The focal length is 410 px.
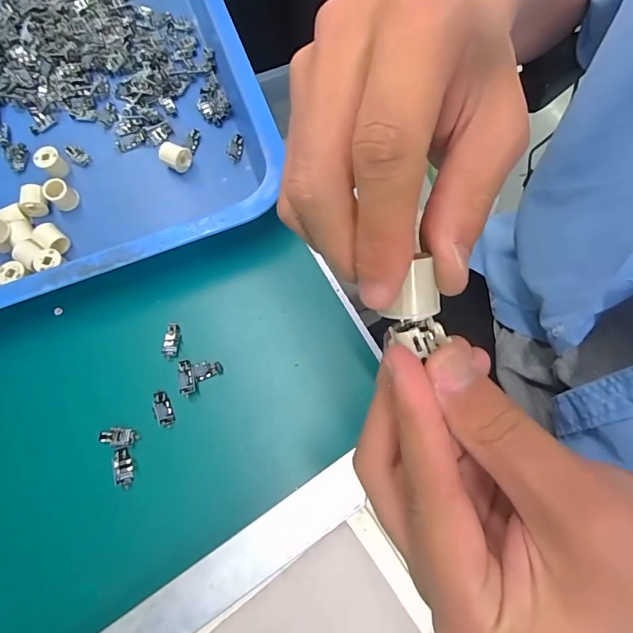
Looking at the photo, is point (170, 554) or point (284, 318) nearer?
point (170, 554)

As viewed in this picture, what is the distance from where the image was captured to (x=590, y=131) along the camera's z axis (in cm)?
26.1

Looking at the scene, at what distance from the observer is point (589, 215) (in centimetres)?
28.0

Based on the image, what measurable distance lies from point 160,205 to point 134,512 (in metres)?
0.232

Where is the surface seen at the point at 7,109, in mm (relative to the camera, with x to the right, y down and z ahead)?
(-282, -188, 377)

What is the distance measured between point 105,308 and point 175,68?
23.6cm

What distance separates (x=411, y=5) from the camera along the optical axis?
10.6cm

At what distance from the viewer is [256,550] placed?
0.240 meters

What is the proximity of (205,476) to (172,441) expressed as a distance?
0.035m

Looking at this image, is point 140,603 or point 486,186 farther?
point 140,603

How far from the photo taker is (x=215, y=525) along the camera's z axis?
24.9cm

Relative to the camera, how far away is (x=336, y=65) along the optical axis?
4.65 inches

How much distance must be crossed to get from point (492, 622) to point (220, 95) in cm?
40.6

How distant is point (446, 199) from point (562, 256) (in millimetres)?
223

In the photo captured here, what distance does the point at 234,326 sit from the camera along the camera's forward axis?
0.308 meters

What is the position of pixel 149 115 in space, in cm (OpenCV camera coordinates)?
(-14.8, -17.7, 36.5)

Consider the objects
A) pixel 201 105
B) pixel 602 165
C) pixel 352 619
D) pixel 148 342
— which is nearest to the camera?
pixel 352 619

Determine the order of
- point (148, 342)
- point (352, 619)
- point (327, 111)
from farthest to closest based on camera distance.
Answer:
1. point (148, 342)
2. point (352, 619)
3. point (327, 111)

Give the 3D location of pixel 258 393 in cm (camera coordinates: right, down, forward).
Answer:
(-4.1, 5.4, 29.1)

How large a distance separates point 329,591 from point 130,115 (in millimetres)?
400

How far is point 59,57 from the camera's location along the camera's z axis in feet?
1.243

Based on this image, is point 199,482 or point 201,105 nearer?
point 199,482

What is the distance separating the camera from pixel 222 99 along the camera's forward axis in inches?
14.58
